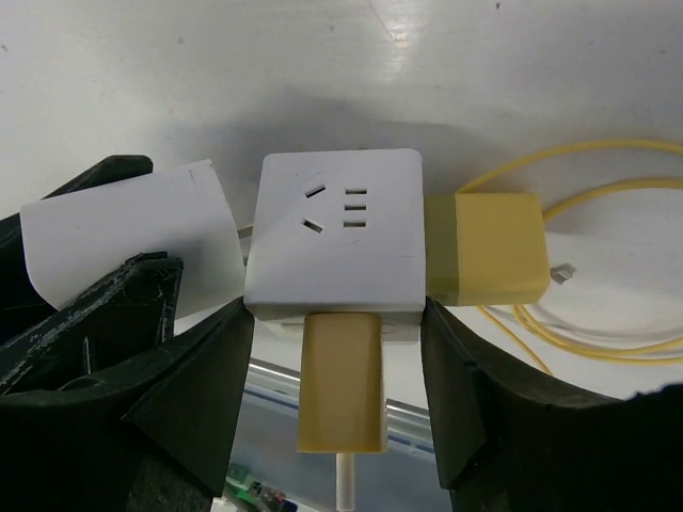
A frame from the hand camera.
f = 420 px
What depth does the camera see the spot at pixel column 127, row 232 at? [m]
0.113 metres
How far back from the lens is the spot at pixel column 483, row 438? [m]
0.074 metres
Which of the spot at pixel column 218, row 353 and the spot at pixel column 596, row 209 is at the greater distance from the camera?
the spot at pixel column 596, row 209
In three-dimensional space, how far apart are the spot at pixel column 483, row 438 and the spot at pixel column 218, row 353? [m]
0.069 metres
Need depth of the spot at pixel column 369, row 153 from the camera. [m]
0.153 metres
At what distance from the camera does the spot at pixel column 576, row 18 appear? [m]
0.124 metres
